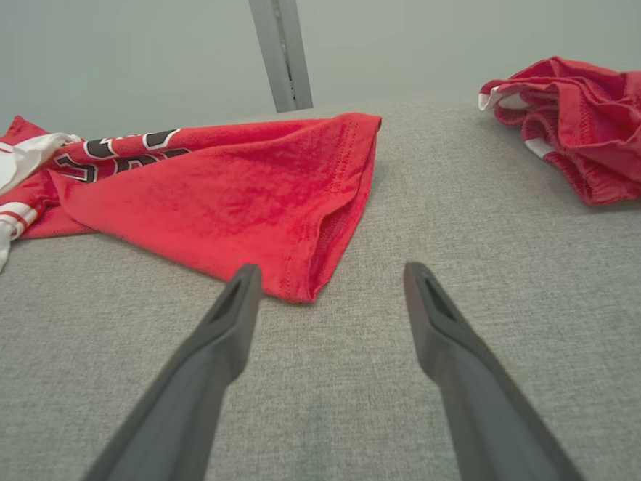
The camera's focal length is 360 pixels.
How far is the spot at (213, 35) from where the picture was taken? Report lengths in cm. 55.0 cm
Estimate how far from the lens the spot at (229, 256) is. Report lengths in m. 0.197 m
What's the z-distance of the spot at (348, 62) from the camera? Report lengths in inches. 22.3 in
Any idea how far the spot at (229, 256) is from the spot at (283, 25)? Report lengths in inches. 19.5 in
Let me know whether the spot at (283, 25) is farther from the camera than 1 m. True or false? false
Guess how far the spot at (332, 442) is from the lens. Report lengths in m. 0.135 m
